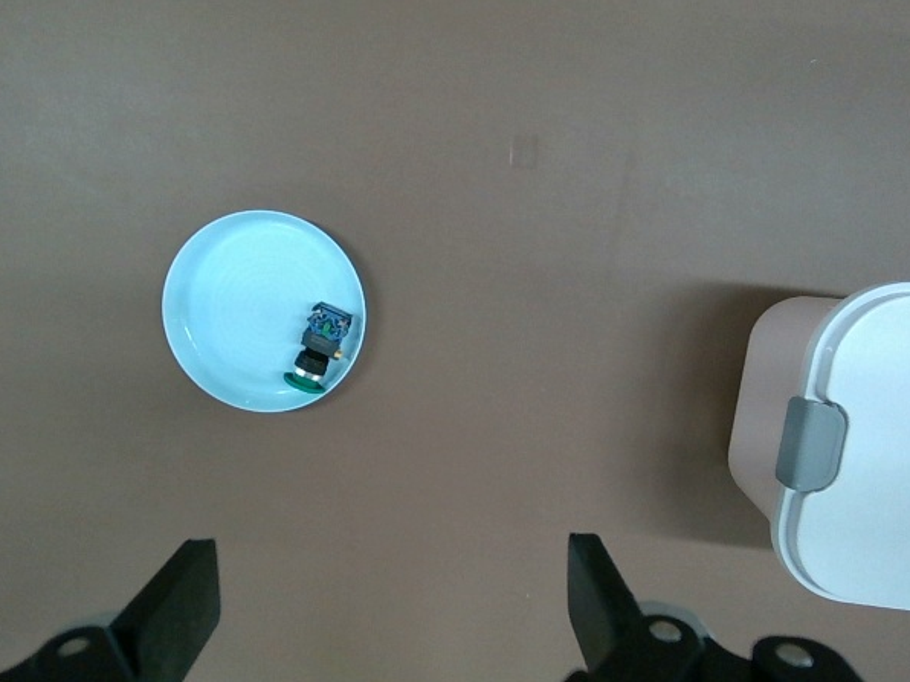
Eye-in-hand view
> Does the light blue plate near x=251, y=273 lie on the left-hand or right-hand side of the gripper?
left
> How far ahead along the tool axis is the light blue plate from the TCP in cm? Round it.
38
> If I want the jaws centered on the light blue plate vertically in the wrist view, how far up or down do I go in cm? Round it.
up: 7
